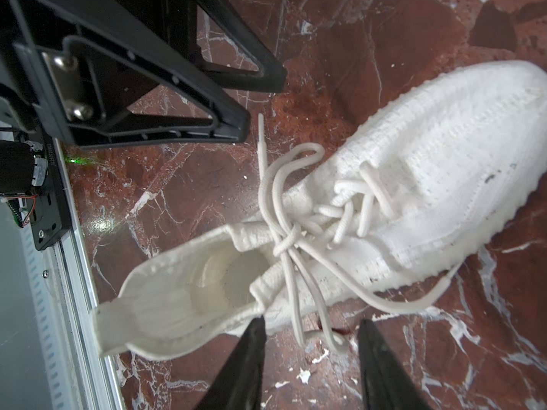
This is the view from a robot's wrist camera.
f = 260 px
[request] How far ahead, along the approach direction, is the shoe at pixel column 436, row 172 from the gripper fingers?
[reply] Approximately 6.4 centimetres.
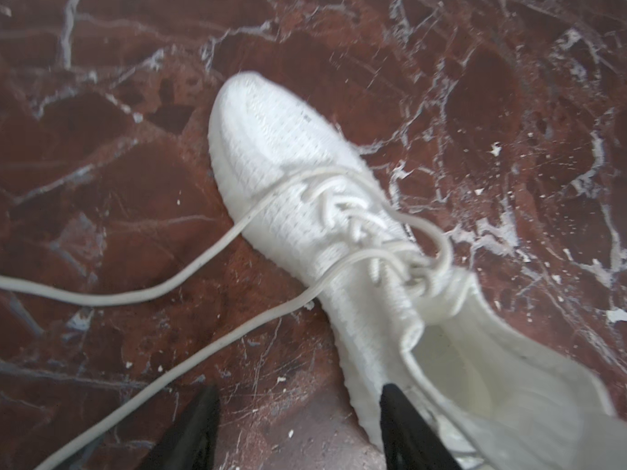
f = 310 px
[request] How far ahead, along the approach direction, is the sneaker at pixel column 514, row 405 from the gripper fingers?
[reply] Approximately 1.4 centimetres.
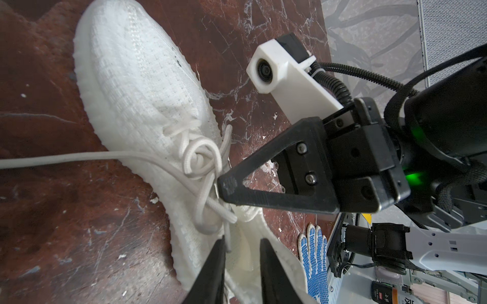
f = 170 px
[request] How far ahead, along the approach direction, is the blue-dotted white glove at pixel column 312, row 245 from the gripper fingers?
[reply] Approximately 16.2 centimetres.
